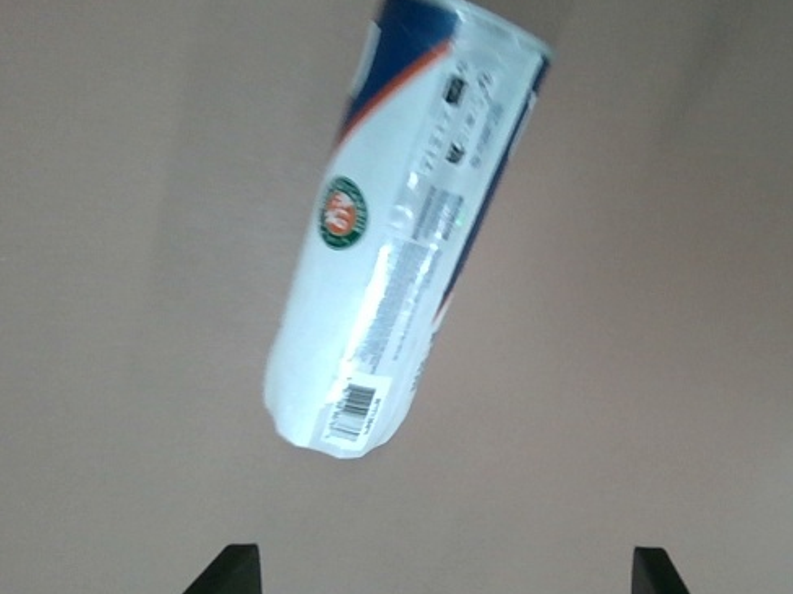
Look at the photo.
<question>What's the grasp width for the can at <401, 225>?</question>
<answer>6.8 centimetres</answer>
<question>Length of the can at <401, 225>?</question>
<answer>20.3 centimetres</answer>
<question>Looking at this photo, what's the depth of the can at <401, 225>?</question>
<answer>25.6 centimetres</answer>
